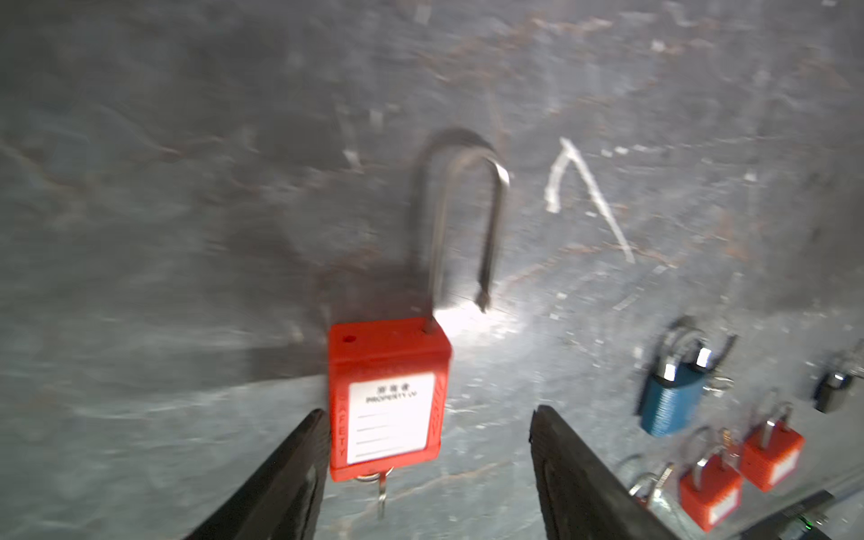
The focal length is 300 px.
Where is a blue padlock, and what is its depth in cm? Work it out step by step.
Location: (676, 383)
Edges: (659, 436), (695, 328)
Apparent size = √((695 − 659)² + (436 − 328)²) = 114 px
Physical size ≈ 6.4 cm
Distance from the camera = focal length × physical size ÷ apparent size = 300 × 6.4 ÷ 114 = 16.8 cm
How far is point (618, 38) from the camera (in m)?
0.10
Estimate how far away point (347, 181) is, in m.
0.09
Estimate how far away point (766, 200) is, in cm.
16.1
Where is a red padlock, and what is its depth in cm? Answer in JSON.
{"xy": [772, 448], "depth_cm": 25.3}
